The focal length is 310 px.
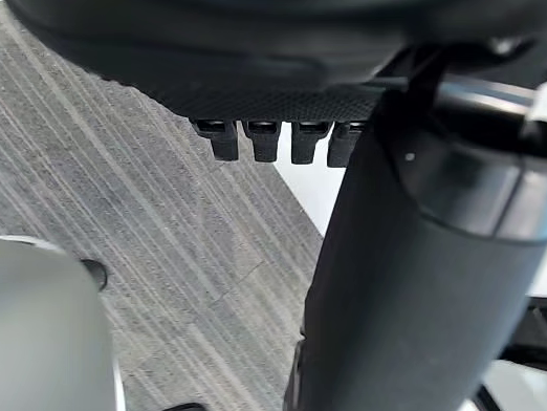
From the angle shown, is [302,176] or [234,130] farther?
[302,176]

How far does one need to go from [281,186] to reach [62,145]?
1.342 feet

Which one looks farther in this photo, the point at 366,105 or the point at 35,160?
the point at 35,160

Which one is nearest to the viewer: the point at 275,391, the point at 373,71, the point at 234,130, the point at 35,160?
the point at 373,71

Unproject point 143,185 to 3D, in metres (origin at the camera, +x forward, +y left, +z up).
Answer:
(0.581, 0.238, 0.038)

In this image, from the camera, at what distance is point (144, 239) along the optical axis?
1.861ft

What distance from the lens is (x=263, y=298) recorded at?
635 millimetres

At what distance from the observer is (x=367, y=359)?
0.174 ft

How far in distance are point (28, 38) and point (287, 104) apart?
67.6cm

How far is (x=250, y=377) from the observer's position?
59.8cm

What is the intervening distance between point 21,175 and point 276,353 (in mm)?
548

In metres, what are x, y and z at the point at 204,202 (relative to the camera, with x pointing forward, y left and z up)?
(0.620, 0.134, 0.005)

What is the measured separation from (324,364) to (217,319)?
577 mm

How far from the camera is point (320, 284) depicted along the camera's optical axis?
0.06m

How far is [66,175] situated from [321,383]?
1.967ft

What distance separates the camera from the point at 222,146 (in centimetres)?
12.3

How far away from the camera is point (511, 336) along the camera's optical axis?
46.5 cm

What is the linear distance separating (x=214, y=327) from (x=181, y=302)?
0.08m

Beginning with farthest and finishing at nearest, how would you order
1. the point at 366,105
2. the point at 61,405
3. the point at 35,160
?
the point at 35,160
the point at 61,405
the point at 366,105

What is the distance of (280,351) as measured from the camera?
2.063ft

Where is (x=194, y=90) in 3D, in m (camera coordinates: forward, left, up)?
(0.071, 0.018, 0.026)

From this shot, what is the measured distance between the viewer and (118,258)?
0.55m
